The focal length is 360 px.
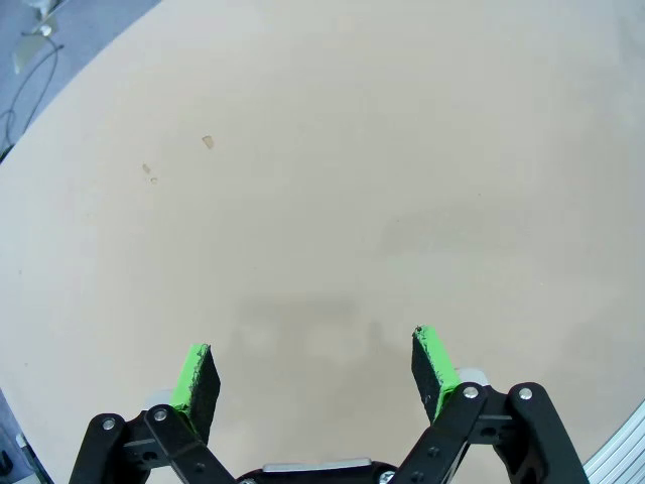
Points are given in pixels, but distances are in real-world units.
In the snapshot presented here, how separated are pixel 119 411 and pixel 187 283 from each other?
0.436 ft

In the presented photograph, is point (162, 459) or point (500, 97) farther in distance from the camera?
point (500, 97)

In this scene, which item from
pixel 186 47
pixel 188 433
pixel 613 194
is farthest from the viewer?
pixel 186 47

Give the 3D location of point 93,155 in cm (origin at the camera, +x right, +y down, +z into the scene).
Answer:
(-21.9, -9.5, 27.9)

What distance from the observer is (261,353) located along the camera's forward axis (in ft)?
0.825

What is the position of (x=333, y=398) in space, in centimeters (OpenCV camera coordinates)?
(0.3, 9.9, 24.5)

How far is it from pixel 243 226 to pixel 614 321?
12.06 inches

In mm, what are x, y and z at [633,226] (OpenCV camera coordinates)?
(261, -28, 234)

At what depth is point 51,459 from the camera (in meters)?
0.256

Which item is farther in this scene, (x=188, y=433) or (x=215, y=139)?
(x=215, y=139)

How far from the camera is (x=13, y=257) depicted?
0.280 m

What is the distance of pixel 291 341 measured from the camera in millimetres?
250

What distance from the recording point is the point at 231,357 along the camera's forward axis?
0.253 metres

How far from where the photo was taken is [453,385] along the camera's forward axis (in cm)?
10.3

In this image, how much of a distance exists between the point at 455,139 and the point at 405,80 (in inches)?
2.45

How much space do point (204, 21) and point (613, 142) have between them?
39.2cm

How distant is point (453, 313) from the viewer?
0.243 meters

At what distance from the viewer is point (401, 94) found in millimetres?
259

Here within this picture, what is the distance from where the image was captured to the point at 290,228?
257 mm

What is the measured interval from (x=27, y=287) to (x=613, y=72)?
0.622 metres

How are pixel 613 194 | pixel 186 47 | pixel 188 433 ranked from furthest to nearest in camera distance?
pixel 186 47 > pixel 613 194 > pixel 188 433

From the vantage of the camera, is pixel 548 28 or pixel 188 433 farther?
pixel 548 28

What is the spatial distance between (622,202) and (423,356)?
0.256m
